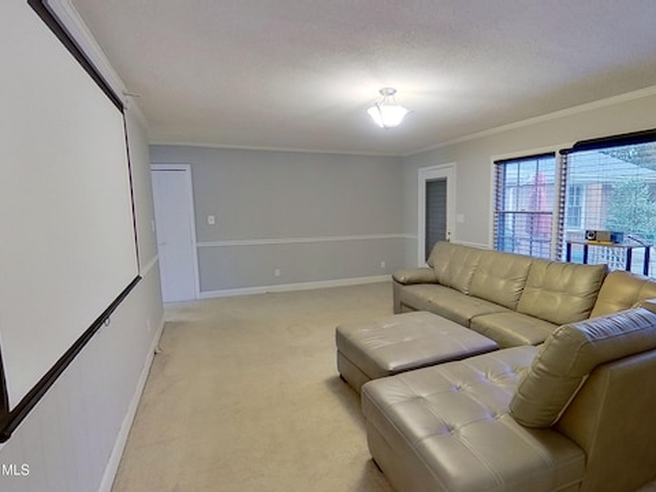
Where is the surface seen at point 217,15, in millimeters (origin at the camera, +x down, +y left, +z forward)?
(-1100, 515, 1786)

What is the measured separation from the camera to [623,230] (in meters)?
3.02

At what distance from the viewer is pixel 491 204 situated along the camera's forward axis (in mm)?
4340

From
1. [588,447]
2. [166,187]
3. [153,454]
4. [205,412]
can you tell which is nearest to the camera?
[588,447]

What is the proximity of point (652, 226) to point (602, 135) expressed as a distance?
91 cm

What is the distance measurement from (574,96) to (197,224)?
4.84 metres

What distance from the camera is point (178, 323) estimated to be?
14.5ft

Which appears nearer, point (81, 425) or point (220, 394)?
point (81, 425)

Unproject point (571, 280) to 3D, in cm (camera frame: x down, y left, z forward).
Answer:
(28, -195, 269)

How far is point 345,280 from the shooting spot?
6205mm

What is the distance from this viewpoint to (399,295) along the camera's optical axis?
404 cm

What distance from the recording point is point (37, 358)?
1193mm

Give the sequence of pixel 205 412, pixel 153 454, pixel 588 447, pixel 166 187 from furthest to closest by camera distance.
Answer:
1. pixel 166 187
2. pixel 205 412
3. pixel 153 454
4. pixel 588 447

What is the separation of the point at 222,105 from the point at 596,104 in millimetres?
3394

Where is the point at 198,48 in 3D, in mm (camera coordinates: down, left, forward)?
(-1132, 727, 2154)

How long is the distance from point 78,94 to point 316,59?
4.15 feet

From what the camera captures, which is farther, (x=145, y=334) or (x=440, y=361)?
(x=145, y=334)

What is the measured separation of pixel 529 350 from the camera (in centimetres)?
210

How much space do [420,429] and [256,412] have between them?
137 centimetres

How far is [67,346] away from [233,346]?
2.27m

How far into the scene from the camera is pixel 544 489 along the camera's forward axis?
1219mm

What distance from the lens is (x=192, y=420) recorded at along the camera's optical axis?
241 cm

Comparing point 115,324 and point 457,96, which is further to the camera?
point 457,96
